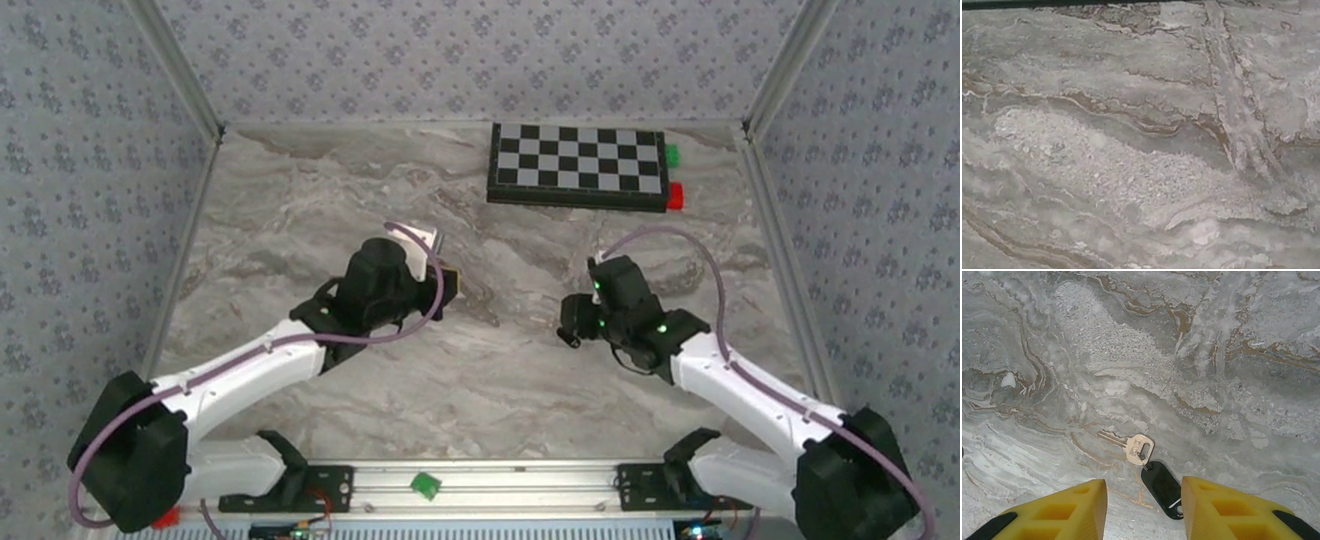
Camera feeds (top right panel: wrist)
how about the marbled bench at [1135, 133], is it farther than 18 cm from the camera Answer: yep
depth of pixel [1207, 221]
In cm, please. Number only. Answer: 30
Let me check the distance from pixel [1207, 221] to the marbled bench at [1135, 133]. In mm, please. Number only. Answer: 79
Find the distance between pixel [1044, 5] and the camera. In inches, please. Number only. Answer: 14
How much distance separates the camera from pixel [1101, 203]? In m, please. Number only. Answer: 0.28
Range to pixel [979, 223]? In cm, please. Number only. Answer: 25
